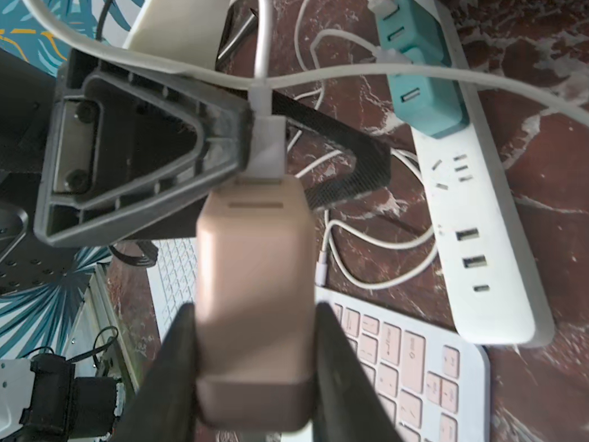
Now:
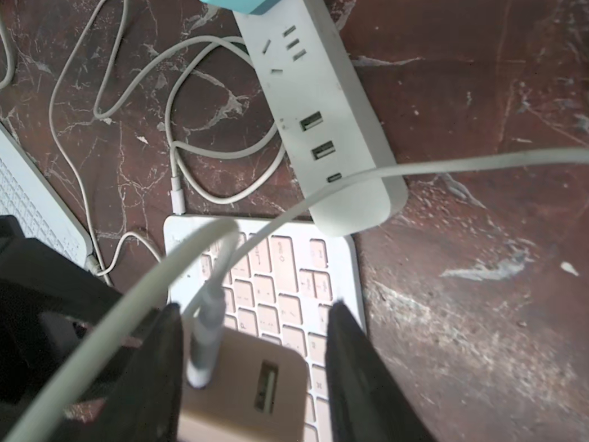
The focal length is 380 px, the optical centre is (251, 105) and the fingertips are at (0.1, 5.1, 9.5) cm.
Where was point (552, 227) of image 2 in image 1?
out of view
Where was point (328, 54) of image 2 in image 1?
[492, 184]
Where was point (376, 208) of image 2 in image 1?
[520, 325]
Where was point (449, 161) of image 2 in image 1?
out of view
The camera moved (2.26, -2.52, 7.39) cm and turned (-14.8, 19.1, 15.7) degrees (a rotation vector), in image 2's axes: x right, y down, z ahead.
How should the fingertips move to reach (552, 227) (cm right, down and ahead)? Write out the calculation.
In image 1: out of view, so can't triangulate
Depth ≈ 14.9 cm
Right of the camera ≈ 11.9 cm
Down from the camera ≈ 4.5 cm
From the fingertips = (right, down, depth) - fingertips = (11.9, 4.5, 14.9) - (0.1, 5.1, 9.5) = (11.8, -0.6, 5.4) cm
Would closing now pinch that exact spot? no
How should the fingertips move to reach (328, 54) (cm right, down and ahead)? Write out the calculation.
In image 1: (492, 184)
Lens distortion: small, but non-square pixels can throw off triangulation
Depth ≈ 17.9 cm
Right of the camera = (x - centre x) · depth / focal length = (328 - 251) · 17.9 / 380 = 3.6 cm
Down from the camera = (y - centre y) · depth / focal length = (54 - 105) · 17.9 / 380 = -2.4 cm
From the fingertips = (right, down, depth) - fingertips = (3.6, -2.4, 17.9) - (0.1, 5.1, 9.5) = (3.5, -7.5, 8.4) cm
Would closing now pinch that exact spot? no
